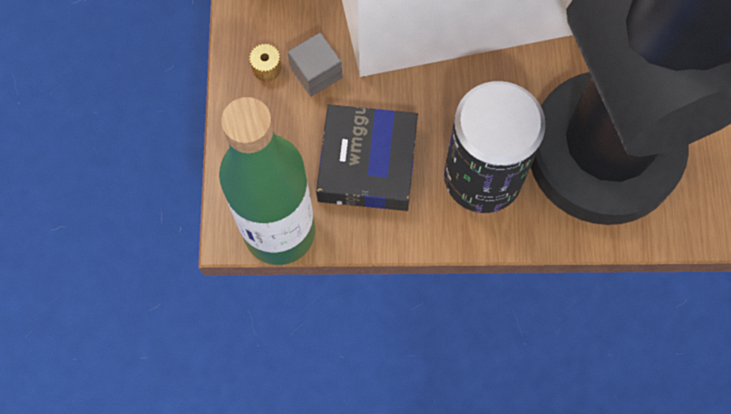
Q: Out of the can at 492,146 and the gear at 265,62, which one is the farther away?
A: The gear.
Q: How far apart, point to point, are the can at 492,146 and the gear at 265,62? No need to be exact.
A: 23 cm.
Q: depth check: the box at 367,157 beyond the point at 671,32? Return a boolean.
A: True
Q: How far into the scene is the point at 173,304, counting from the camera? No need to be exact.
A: 144 cm.
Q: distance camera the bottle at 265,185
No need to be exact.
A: 66 cm.
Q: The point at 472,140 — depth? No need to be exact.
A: 72 cm.
